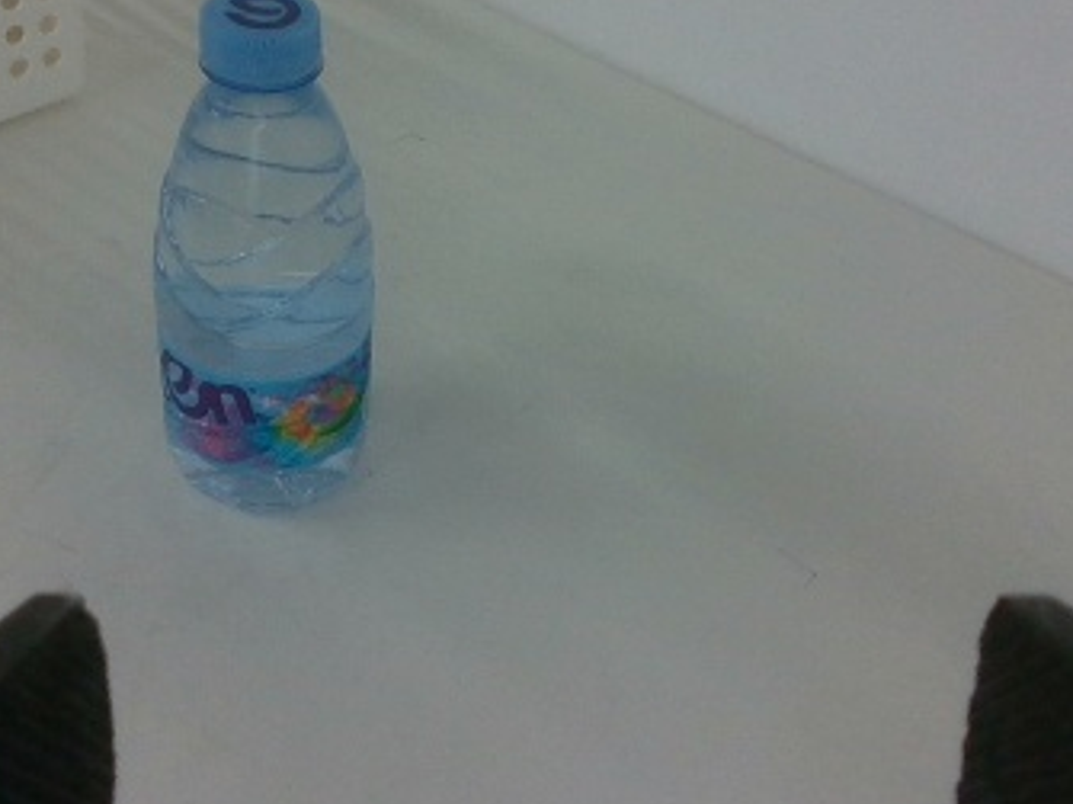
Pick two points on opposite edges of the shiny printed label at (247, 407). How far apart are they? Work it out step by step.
Physical size ~ 5.9 cm
Edges: (167, 411), (362, 402)
Apparent size = sqrt((362 - 167)**2 + (411 - 402)**2) = 195 px
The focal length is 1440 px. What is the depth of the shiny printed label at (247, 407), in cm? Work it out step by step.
Distance from the camera = focal length * physical size / apparent size = 1440 * 5.9 / 195 = 43.6 cm
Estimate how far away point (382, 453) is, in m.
0.485
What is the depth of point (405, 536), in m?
0.456
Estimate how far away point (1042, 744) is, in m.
0.104
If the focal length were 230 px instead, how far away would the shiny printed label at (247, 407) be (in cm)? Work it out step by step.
Distance from the camera = focal length * physical size / apparent size = 230 * 5.9 / 195 = 7.0 cm
